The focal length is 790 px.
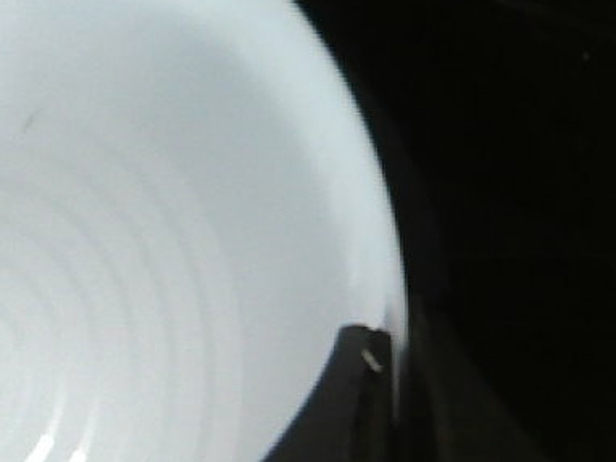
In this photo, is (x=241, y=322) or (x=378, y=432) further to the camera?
(x=241, y=322)

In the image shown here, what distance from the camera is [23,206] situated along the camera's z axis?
151 mm

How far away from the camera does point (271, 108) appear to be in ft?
0.437

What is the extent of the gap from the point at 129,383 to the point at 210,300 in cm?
2.0

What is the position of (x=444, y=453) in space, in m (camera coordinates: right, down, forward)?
(0.014, 0.022, 0.080)

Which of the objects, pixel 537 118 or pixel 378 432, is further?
pixel 537 118

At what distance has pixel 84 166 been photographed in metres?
0.149

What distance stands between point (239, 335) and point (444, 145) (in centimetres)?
4.9

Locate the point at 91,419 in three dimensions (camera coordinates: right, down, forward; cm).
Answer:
(-3.7, 3.2, 14.5)

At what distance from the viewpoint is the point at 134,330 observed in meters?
0.144

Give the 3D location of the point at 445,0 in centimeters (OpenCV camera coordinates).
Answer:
(2.6, -4.3, 14.4)

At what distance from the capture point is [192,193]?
14.2 cm

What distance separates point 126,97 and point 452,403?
8.8cm

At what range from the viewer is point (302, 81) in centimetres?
12.9

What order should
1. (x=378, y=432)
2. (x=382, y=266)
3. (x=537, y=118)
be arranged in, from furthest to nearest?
(x=537, y=118)
(x=382, y=266)
(x=378, y=432)

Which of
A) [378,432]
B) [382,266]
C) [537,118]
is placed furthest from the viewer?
[537,118]

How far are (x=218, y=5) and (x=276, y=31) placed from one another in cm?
1.3

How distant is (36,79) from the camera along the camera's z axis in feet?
0.500

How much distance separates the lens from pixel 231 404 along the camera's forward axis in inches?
5.34

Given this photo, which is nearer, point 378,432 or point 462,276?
point 378,432

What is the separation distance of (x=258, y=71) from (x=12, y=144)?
5.1cm

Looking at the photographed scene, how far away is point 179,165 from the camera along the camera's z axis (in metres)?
0.143

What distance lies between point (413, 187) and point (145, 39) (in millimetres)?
55
